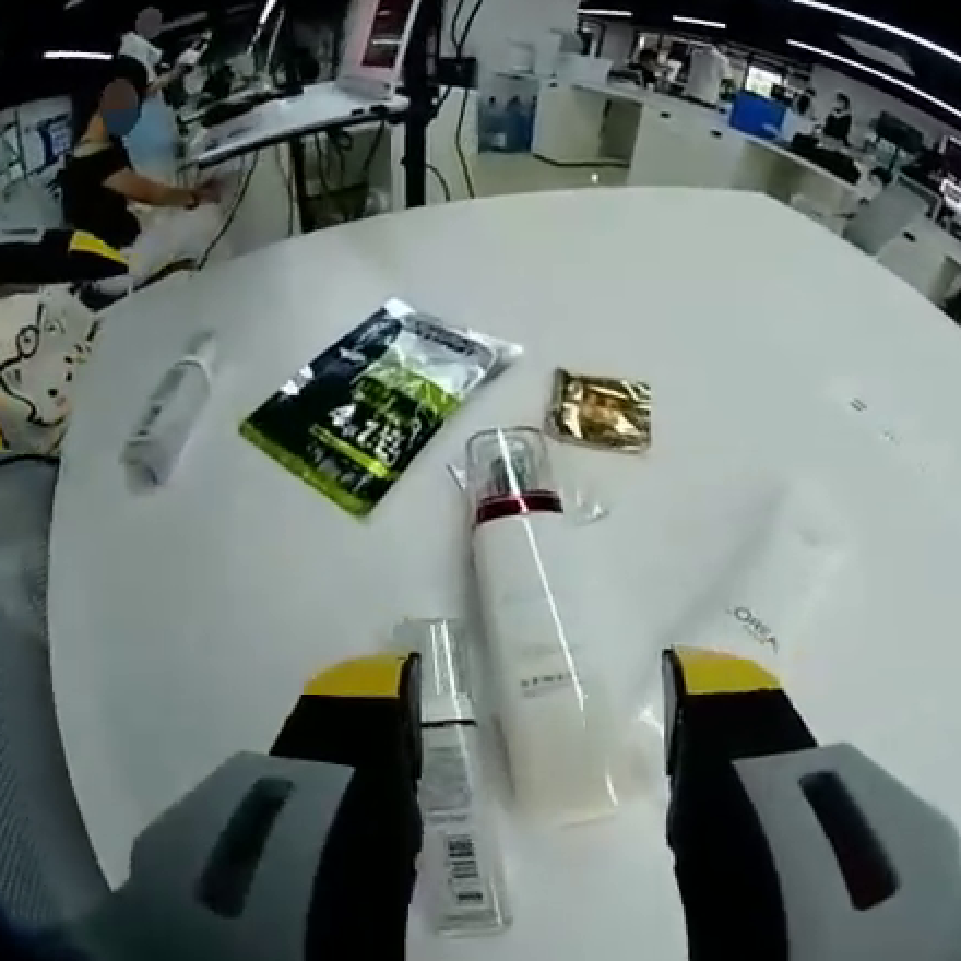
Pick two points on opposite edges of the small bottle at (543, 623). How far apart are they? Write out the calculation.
True size ≈ 3.4 cm
Opposite edges: (487, 633), (580, 617)
Apparent size = √((580 - 487)² + (633 - 617)²) = 94 px
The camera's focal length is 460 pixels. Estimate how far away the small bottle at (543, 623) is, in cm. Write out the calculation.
Distance from the camera = focal length × true size / apparent size = 460 × 3.4 / 94 = 16.6 cm
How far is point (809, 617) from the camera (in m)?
0.204
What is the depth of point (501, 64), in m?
2.988
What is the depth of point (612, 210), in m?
0.549
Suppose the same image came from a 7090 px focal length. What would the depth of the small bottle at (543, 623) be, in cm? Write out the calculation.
Distance from the camera = focal length × true size / apparent size = 7090 × 3.4 / 94 = 256.4 cm
